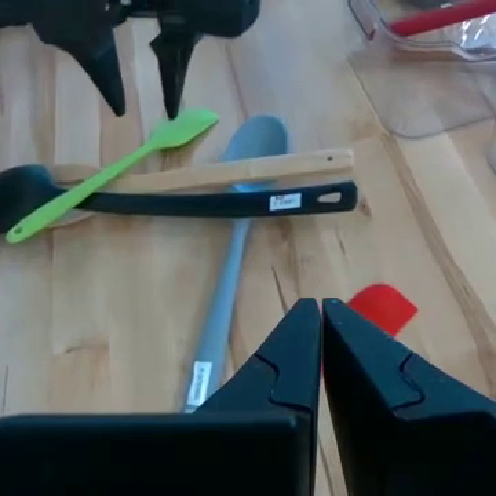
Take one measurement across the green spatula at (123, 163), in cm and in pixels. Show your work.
True size ≈ 20.1 cm
Opposite edges: (8, 233), (210, 111)
Size in the image = √((210 − 8)² + (233 − 111)²) = 236 px
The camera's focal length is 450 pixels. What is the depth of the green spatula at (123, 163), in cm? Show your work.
Distance from the camera = focal length × true size / size in the image = 450 × 20.1 / 236 = 38.3 cm
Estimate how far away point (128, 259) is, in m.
0.362
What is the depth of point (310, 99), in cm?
42.4
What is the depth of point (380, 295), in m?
0.323
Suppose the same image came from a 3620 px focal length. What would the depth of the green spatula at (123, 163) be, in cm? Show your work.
Distance from the camera = focal length × true size / size in the image = 3620 × 20.1 / 236 = 308.3 cm
